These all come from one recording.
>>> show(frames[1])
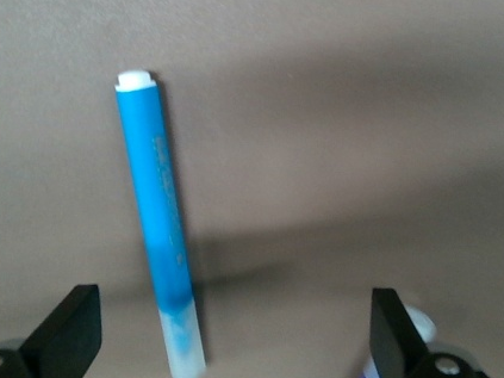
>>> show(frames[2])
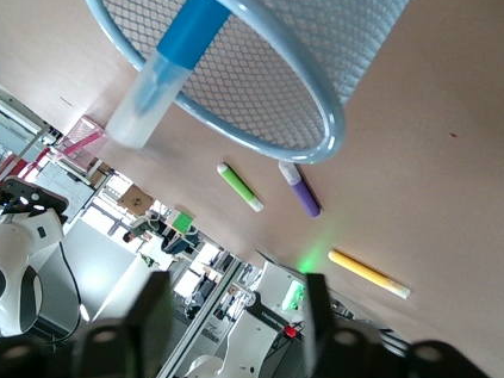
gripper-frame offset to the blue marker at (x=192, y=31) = 1.1 centimeters to the left, 9.1 centimeters up, 2.7 centimeters back
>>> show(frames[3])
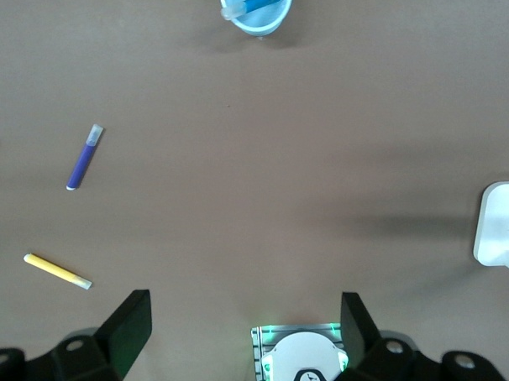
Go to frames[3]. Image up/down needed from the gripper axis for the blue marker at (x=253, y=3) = Up
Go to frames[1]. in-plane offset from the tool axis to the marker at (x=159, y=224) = 3.4 centimeters to the left, 2.0 centimeters up
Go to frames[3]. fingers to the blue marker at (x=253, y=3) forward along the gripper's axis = 30.5 centimeters
